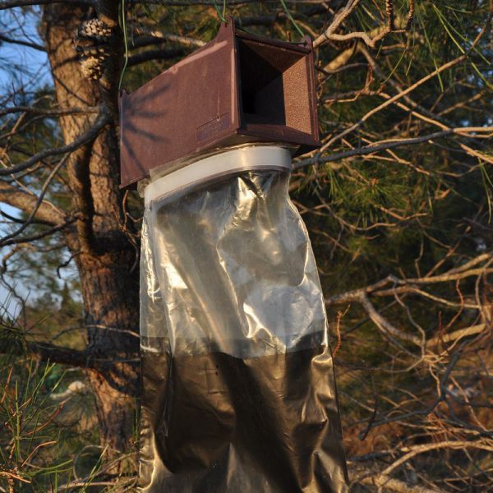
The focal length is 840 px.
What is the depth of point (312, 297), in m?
0.790
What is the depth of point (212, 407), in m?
0.818
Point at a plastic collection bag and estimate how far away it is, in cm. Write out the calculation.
Pixel: (235, 336)
Edges: (218, 156), (247, 491)
Size in the image = √((247 - 218)² + (491 - 156)²) = 336 px
Physical size ≈ 32.4 cm
Depth = focal length × physical size / size in the image = 840 × 32.4 / 336 = 81.0 cm
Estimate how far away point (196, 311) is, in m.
0.826
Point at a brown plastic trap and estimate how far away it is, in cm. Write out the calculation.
Pixel: (220, 102)
Edges: (120, 136), (312, 71)
Size in the image = √((312 - 120)² + (136 - 71)²) = 203 px
Physical size ≈ 19.8 cm
Depth = focal length × physical size / size in the image = 840 × 19.8 / 203 = 81.9 cm
